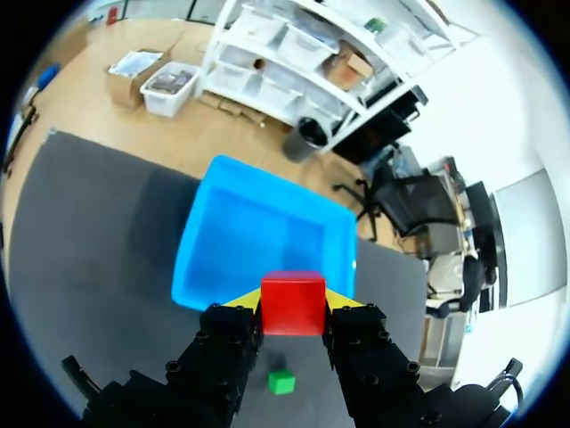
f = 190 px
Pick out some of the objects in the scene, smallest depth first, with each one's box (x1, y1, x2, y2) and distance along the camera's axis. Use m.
1. blue tray: [172, 156, 356, 310], 0.267 m
2. white plastic bin: [140, 62, 200, 118], 0.797 m
3. brown cardboard box: [323, 40, 373, 90], 0.801 m
4. white plastic bin: [210, 46, 258, 92], 0.819 m
5. white plastic bin: [258, 63, 305, 108], 0.977 m
6. black office chair: [332, 152, 459, 242], 1.029 m
7. brown cardboard box: [199, 92, 224, 109], 1.070 m
8. white plastic bin: [298, 86, 347, 130], 1.137 m
9. brown cardboard box: [219, 99, 243, 116], 1.139 m
10. brown cardboard box: [241, 106, 266, 125], 1.203 m
11. black trash bin: [282, 118, 328, 163], 1.248 m

